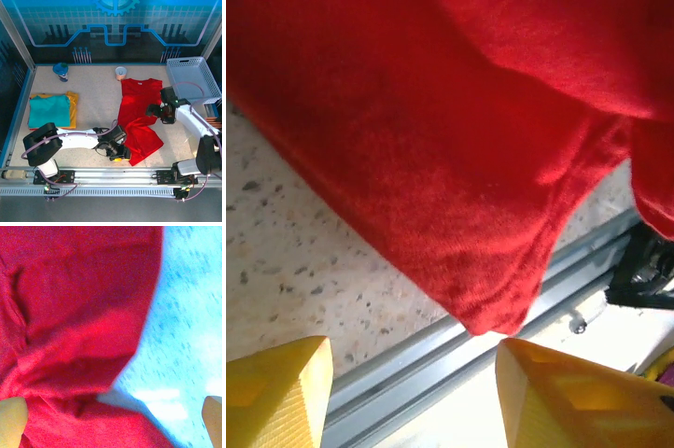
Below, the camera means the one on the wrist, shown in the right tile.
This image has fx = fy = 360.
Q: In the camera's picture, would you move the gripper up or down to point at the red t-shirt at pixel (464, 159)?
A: up
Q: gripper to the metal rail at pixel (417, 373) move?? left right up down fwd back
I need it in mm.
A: 2 to the right, then 49 down, then 37 forward
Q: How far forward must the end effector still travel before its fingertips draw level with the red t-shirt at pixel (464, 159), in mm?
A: 20
